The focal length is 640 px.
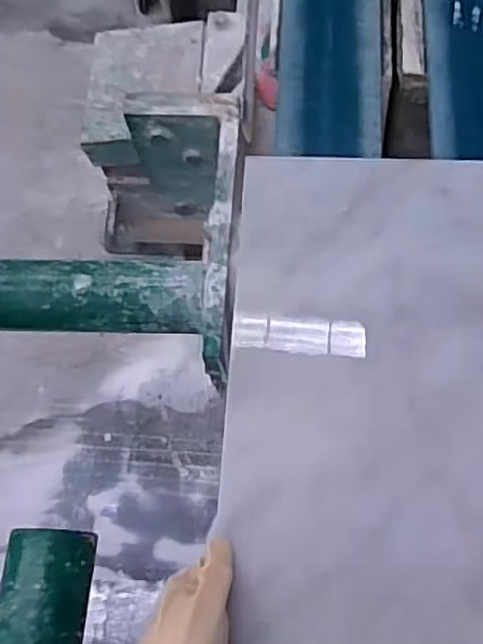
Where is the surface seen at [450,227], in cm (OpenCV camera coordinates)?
(20.9, -9.1, 63.5)

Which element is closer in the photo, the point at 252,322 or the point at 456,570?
the point at 456,570

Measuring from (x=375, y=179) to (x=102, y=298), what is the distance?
1.109 ft

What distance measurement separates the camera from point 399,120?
2.695ft

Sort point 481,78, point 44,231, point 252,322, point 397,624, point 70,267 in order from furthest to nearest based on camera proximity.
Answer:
point 44,231
point 70,267
point 481,78
point 252,322
point 397,624

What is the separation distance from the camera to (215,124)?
801mm

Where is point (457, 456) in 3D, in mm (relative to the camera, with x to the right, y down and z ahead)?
(188, 117, 528)

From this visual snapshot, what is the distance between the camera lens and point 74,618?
632 mm

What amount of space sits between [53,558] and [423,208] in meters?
0.510

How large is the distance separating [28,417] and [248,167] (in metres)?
0.934

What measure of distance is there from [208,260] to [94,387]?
79.9cm

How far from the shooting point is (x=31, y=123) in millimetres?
1743

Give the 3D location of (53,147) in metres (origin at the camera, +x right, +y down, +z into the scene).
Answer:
(-0.452, -0.417, 1.721)

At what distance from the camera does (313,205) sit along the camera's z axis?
2.149 ft

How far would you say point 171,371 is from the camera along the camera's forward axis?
142.3 centimetres

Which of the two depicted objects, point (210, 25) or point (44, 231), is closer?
point (210, 25)

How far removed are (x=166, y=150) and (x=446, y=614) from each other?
629 millimetres

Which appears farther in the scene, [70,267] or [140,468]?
[140,468]

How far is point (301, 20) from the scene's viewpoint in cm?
77.6

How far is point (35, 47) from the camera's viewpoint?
180.4 cm

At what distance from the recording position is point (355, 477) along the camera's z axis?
53.6 cm

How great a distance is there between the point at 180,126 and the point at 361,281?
32.0cm

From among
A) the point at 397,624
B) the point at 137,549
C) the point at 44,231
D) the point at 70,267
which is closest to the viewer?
the point at 397,624
